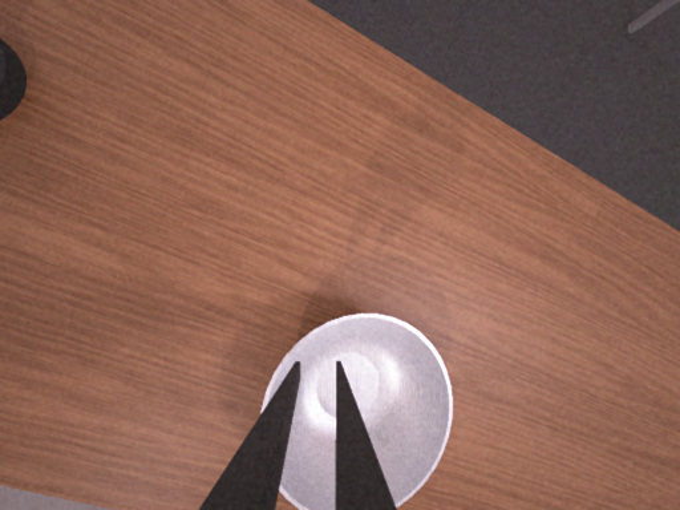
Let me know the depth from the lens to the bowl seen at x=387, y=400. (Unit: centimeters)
Approximately 26.4 cm

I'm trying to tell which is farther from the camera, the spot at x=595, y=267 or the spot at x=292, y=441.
The spot at x=595, y=267

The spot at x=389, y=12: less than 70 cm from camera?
No

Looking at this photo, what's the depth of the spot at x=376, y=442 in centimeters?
Approximately 24.9 cm

